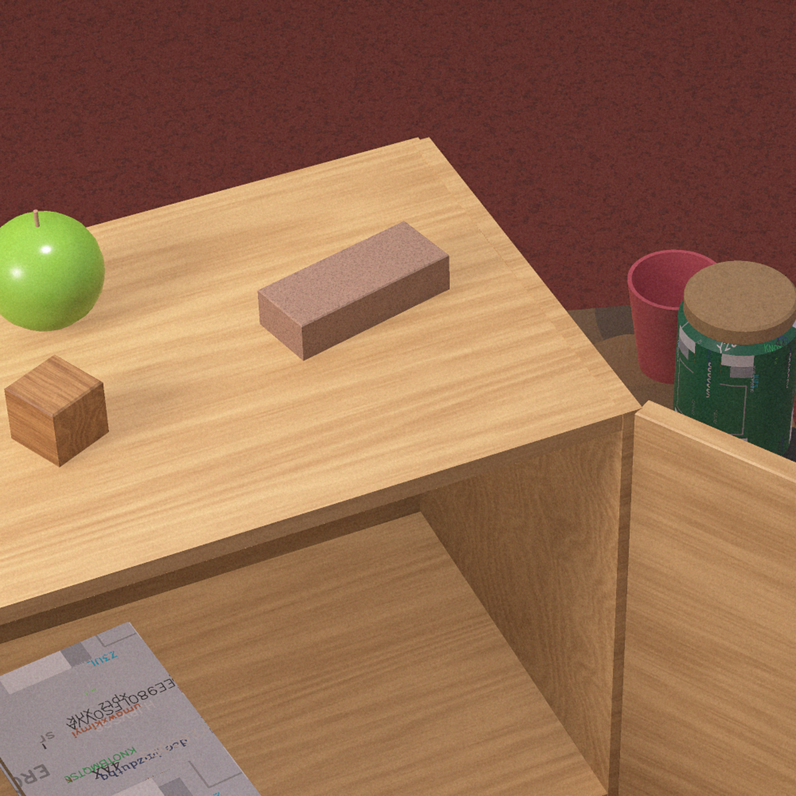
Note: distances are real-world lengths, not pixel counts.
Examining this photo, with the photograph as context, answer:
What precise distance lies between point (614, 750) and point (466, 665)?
0.472ft

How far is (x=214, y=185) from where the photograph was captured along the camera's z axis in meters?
3.503

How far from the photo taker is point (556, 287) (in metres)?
3.328

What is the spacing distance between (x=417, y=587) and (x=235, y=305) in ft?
1.078

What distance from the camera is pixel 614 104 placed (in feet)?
11.875

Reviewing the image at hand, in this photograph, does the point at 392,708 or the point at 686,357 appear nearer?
the point at 392,708

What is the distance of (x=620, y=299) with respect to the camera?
3.307 m

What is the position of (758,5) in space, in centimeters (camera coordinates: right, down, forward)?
(49.3, -53.7, 379.4)

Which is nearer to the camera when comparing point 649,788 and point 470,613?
point 649,788

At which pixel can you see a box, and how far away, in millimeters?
[353,290], 1528 millimeters

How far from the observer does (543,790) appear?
5.516ft

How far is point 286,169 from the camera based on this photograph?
11.568 ft

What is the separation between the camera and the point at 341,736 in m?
1.719

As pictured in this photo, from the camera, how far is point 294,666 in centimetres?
176.6

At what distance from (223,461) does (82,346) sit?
0.128 meters

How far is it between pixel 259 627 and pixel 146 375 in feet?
1.063

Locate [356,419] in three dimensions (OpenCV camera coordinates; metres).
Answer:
(-0.022, 0.012, 1.484)
